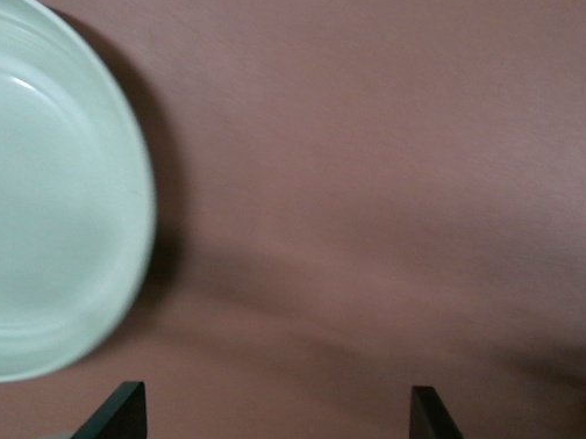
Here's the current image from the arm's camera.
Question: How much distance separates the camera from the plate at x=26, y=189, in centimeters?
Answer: 23.9 cm from the camera.

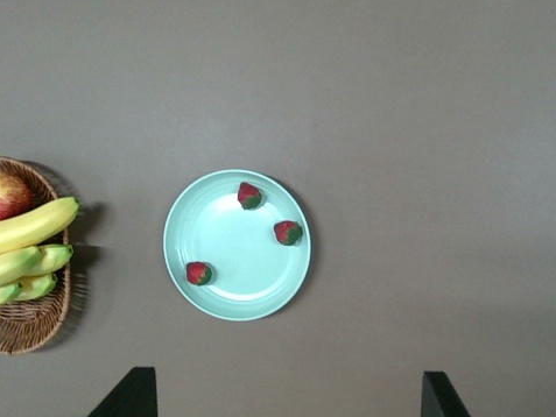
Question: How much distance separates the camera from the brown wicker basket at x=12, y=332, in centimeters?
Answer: 68.5 cm from the camera.

